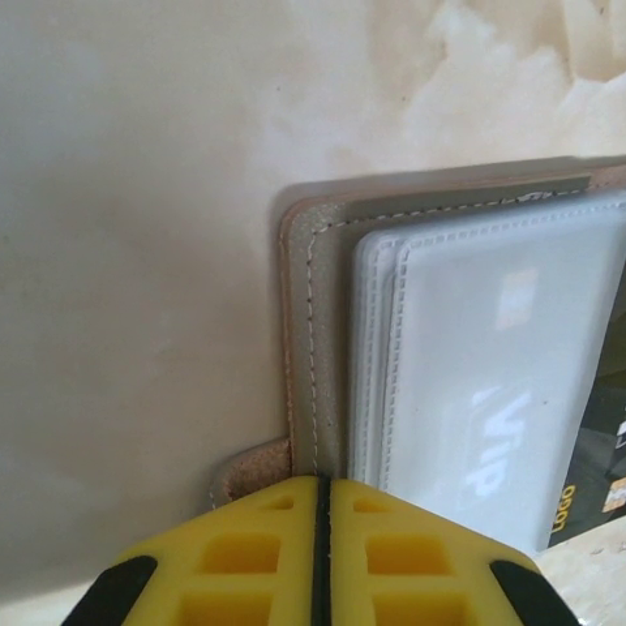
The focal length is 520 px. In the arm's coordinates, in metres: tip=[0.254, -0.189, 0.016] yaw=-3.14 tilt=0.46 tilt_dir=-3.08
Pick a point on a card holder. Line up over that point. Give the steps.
Card holder: at (301, 326)
Spot straight below the gripper: (311, 486)
Gap right in the picture ≈ -0.003 m
Gap up in the picture ≈ 0.036 m
Picture right, in the arm's axes = (cos(yaw), sin(yaw)) = (cos(-3.14), sin(-3.14)) = (-1.000, -0.002)
Picture up, in the arm's axes = (-sin(yaw), cos(yaw)) = (0.002, -1.000)
Move = gap right × picture right + gap up × picture up = -0.003 × (-1.000, -0.002) + 0.036 × (0.002, -1.000) = (0.003, -0.036) m
Target = tip + move = (0.254, -0.189) + (0.003, -0.036) = (0.257, -0.225) m
Length of the move = √(0.003² + (-0.036)²) = 0.036 m
Already lined up (within 0.02 m)? 0.036 ≥ 0.02, so no
